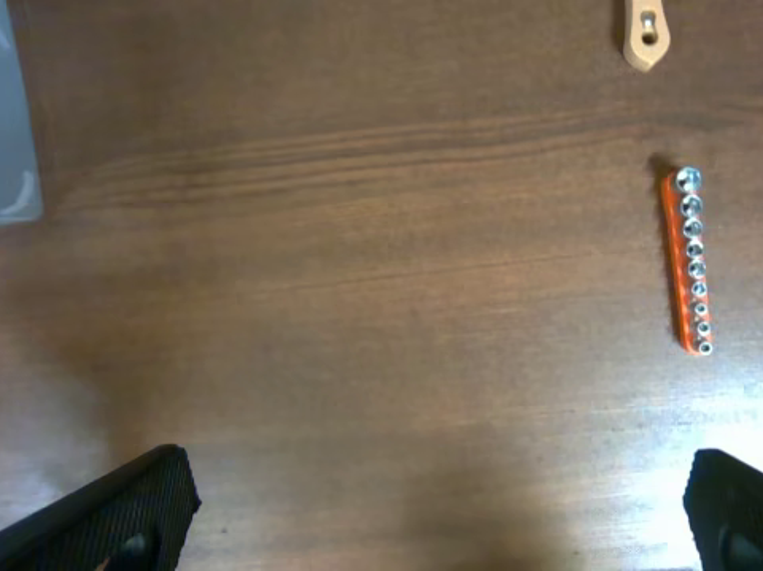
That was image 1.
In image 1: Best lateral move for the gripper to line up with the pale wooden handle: right.
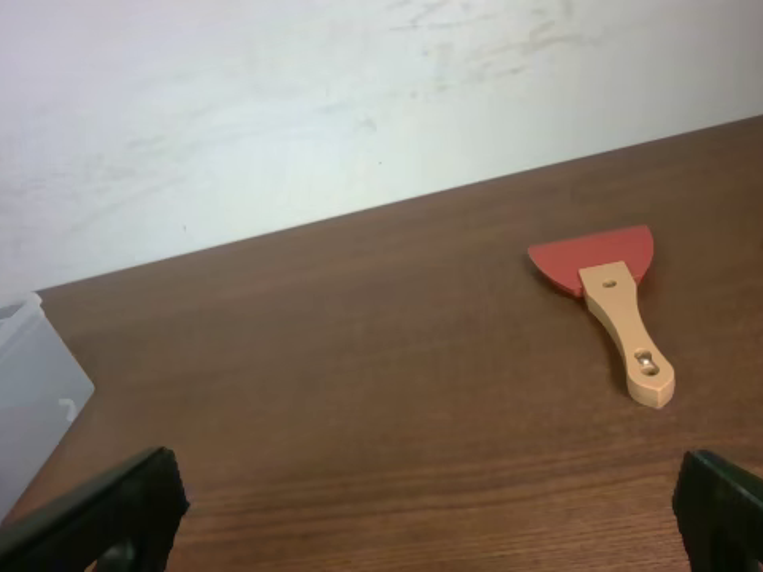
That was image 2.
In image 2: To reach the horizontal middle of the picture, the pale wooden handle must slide left.
